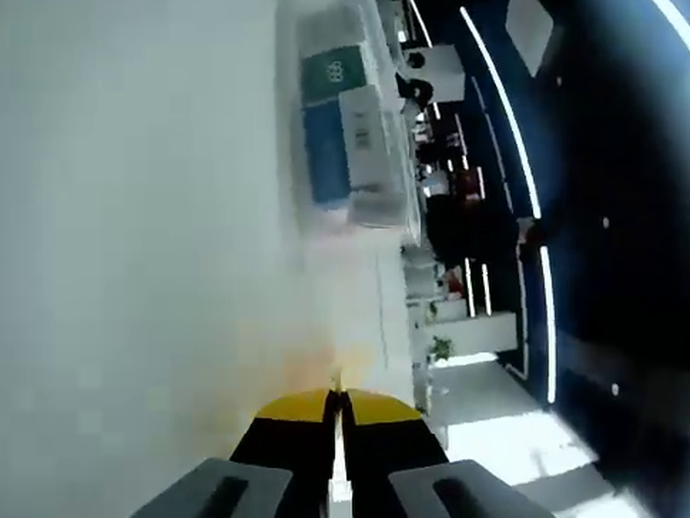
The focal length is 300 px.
> At what distance from the camera does the spot at pixel (391, 411) appear (meters)? Round it. Leave out the unit.
0.09
> At what distance from the camera does the spot at pixel (280, 27) appear (meters)? Round it. Leave out the unit.
0.19
> At what distance from the camera does the spot at pixel (358, 10) appear (meters)? Round it. Leave out the unit.
0.20
> At what distance from the camera does the spot at pixel (481, 415) appear (meters)? Round it. Leave out the unit.
3.77
> At what distance from the camera does the spot at pixel (138, 341) appear (meters)? Round it. Leave out the unit.
0.07
> At what distance from the camera does the spot at pixel (160, 288) appear (meters)? Round it. Leave out the unit.
0.08
